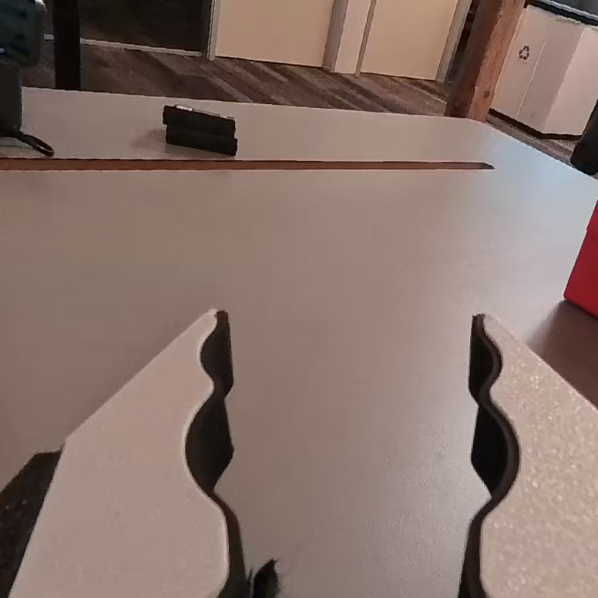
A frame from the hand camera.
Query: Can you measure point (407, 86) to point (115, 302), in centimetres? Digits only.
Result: 492.1
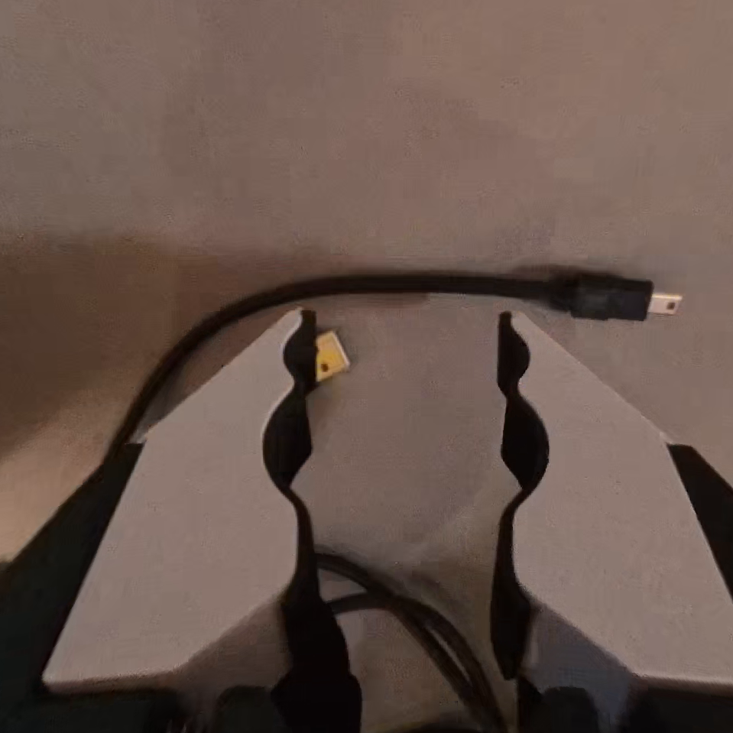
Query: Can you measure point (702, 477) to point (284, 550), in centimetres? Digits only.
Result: 5.9
